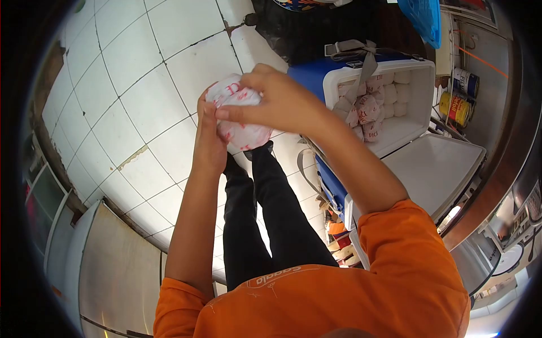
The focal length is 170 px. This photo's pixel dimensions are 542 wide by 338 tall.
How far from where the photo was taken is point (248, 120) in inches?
7.20

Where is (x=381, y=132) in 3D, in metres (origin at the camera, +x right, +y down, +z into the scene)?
(0.355, -0.135, 0.576)

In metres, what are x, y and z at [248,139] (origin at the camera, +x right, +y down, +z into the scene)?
(-0.052, -0.037, 0.222)

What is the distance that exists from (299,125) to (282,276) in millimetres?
211

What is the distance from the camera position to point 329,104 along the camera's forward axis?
373 millimetres

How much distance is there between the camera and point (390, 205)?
0.722 feet

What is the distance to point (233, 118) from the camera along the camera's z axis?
176 mm

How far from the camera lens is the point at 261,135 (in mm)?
219

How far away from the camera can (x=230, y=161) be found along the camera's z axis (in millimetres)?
898

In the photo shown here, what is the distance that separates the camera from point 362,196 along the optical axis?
0.780 ft

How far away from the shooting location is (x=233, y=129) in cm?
20.6

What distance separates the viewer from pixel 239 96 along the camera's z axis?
0.192m

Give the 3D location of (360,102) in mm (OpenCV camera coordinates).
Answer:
(218, -198, 463)

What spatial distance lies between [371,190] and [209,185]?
22.3 centimetres
